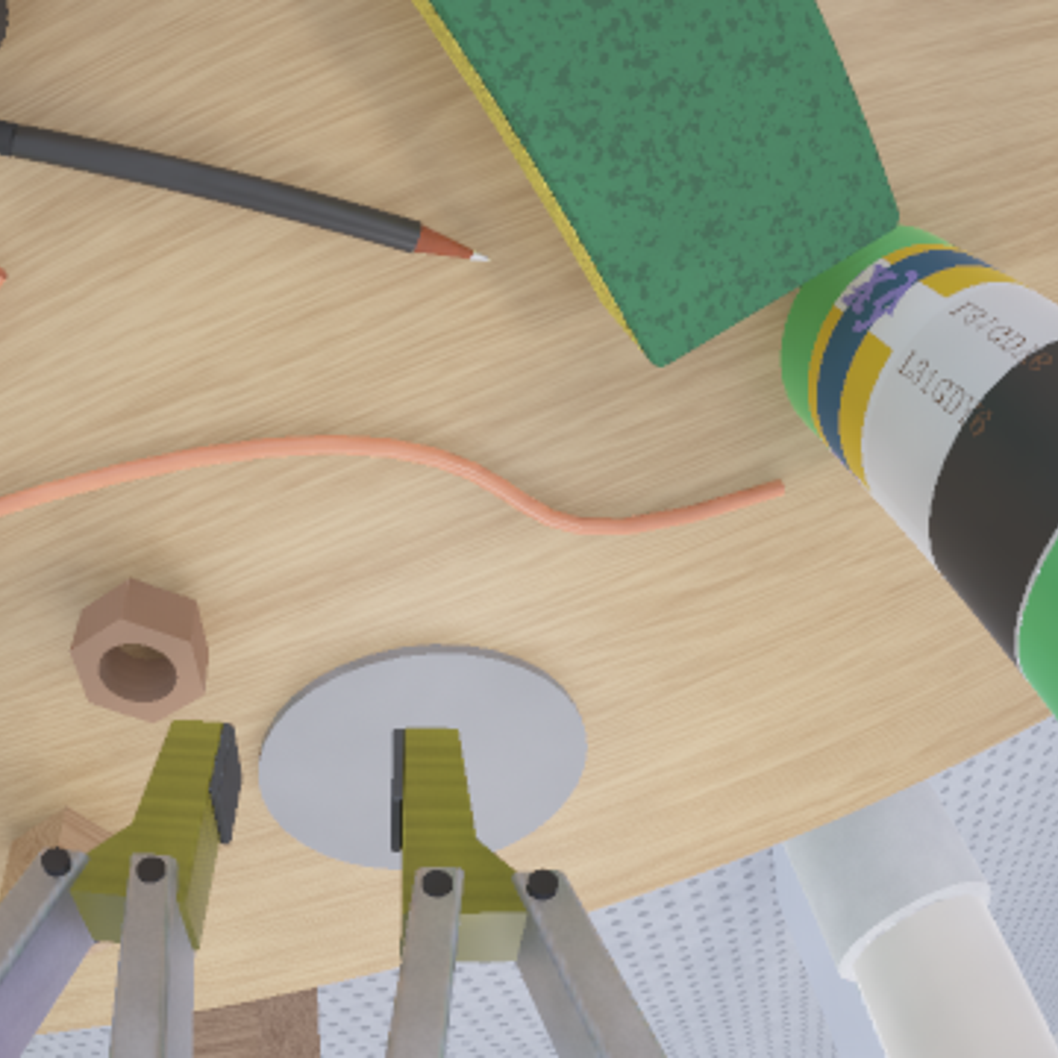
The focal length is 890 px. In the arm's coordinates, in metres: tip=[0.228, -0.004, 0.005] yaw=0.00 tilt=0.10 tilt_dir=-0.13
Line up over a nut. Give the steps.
Nut: pixel (133, 674)
Where the gripper would land: (310, 511)
Gap right in the image ≈ -0.050 m
Gap up in the image ≈ -0.046 m
Image right, in the arm's axes = (cos(yaw), sin(yaw)) = (cos(0.00), sin(0.00)) = (1.000, 0.000)
Image up, in the arm's axes = (-sin(yaw), cos(yaw)) = (0.000, 1.000)
Move = gap right · image right + gap up · image up = -0.050 · (1.000, 0.000) + (-0.046) · (0.000, 1.000) = (-0.050, -0.046) m
New position = tip + move = (0.228, -0.004) + (-0.050, -0.046) = (0.178, -0.050) m
Length of the move = √((-0.050)² + (-0.046)²) = 0.068 m
Lined up before moving (within 0.02 m)? 0.068 ≥ 0.02, so no
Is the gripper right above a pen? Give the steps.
Pen: pixel (210, 183)
Where the gripper would land: (310, 511)
Gap right in the image ≈ -0.017 m
Gap up in the image ≈ 0.083 m
Image right, in the arm's axes = (cos(yaw), sin(yaw)) = (cos(0.00), sin(0.00)) = (1.000, 0.000)
Image up, in the arm's axes = (-sin(yaw), cos(yaw)) = (0.000, 1.000)
Move = gap right · image right + gap up · image up = -0.017 · (1.000, 0.000) + 0.083 · (0.000, 1.000) = (-0.017, 0.083) m
New position = tip + move = (0.228, -0.004) + (-0.017, 0.083) = (0.211, 0.079) m
Length of the move = √((-0.017)² + 0.083²) = 0.085 m
Lined up (within 0.02 m)? 0.085 ≥ 0.02, so no
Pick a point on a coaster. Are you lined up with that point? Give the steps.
Coaster: pixel (418, 686)
Where the gripper would land: (310, 511)
Gap right in the image ≈ 0.028 m
Gap up in the image ≈ -0.057 m
Image right, in the arm's axes = (cos(yaw), sin(yaw)) = (cos(0.00), sin(0.00)) = (1.000, 0.000)
Image up, in the arm's axes = (-sin(yaw), cos(yaw)) = (0.000, 1.000)
Move = gap right · image right + gap up · image up = 0.028 · (1.000, 0.000) + (-0.057) · (0.000, 1.000) = (0.028, -0.057) m
New position = tip + move = (0.228, -0.004) + (0.028, -0.057) = (0.256, -0.061) m
Length of the move = √(0.028² + (-0.057)²) = 0.064 m
Lined up (within 0.02 m)? 0.064 ≥ 0.02, so no
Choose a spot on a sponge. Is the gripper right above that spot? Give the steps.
Sponge: pixel (680, 148)
Where the gripper would land: (310, 511)
Gap right in the image ≈ 0.067 m
Gap up in the image ≈ 0.095 m
Image right, in the arm's axes = (cos(yaw), sin(yaw)) = (cos(0.00), sin(0.00)) = (1.000, 0.000)
Image up, in the arm's axes = (-sin(yaw), cos(yaw)) = (0.000, 1.000)
Move = gap right · image right + gap up · image up = 0.067 · (1.000, 0.000) + 0.095 · (0.000, 1.000) = (0.067, 0.095) m
New position = tip + move = (0.228, -0.004) + (0.067, 0.095) = (0.295, 0.091) m
Length of the move = √(0.067² + 0.095²) = 0.116 m
Lined up (within 0.02 m)? 0.116 ≥ 0.02, so no
